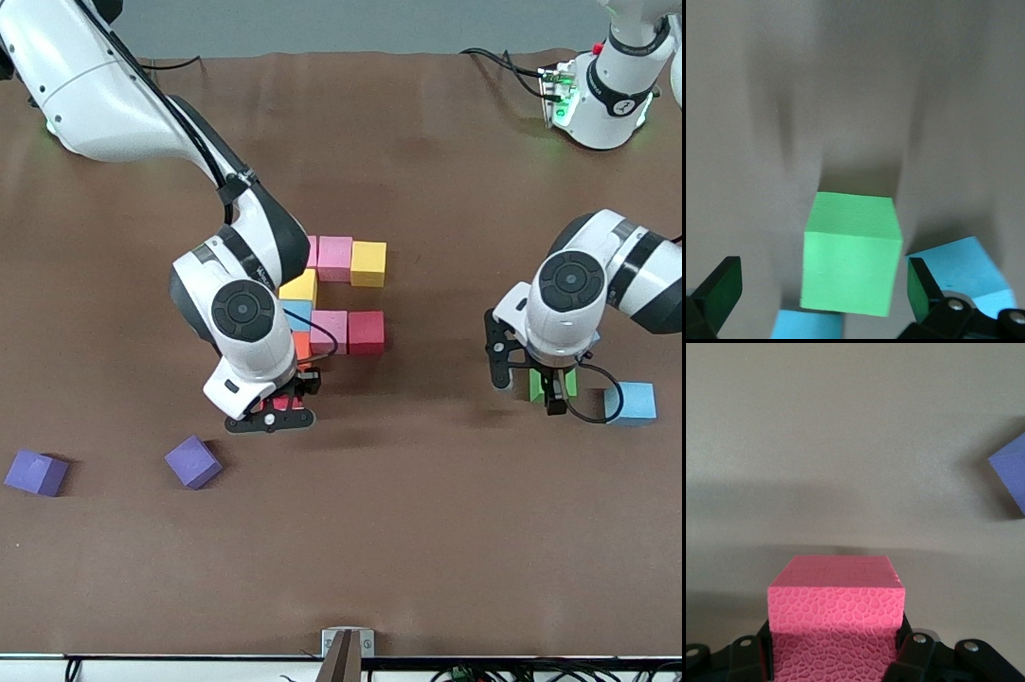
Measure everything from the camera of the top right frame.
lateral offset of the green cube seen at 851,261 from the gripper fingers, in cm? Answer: right 1.6
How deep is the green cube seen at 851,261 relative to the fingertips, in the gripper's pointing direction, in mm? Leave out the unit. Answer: 13
